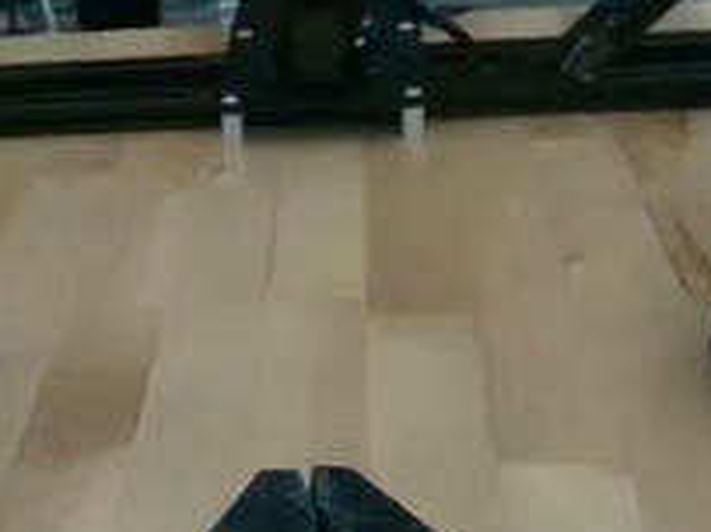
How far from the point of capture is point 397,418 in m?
0.454

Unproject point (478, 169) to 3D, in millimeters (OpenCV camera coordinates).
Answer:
(64, -51, 632)

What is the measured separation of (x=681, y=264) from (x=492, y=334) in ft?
0.347

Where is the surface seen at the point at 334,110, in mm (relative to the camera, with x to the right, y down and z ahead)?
(-15, -90, 669)

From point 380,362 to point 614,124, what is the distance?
260 millimetres

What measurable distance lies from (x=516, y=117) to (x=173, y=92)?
20.6 cm

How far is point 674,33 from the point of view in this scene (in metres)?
0.722

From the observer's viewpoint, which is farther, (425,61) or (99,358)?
(425,61)

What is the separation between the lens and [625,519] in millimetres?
406

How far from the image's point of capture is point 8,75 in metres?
0.733

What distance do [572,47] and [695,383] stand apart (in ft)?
0.884

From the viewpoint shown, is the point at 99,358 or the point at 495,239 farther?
the point at 495,239

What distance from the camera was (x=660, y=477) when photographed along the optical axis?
16.67 inches

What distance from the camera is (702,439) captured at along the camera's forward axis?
442 mm

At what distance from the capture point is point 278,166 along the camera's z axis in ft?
2.115

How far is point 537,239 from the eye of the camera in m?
0.568

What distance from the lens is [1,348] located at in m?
0.499

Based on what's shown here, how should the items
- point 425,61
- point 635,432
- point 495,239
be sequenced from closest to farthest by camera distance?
point 635,432 < point 495,239 < point 425,61

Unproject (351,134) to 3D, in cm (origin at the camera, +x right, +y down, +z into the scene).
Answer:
(-0.4, -7.6, 67.3)

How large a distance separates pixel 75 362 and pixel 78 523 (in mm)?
103

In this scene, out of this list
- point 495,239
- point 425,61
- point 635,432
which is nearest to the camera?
point 635,432

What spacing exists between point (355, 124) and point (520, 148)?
9.7cm
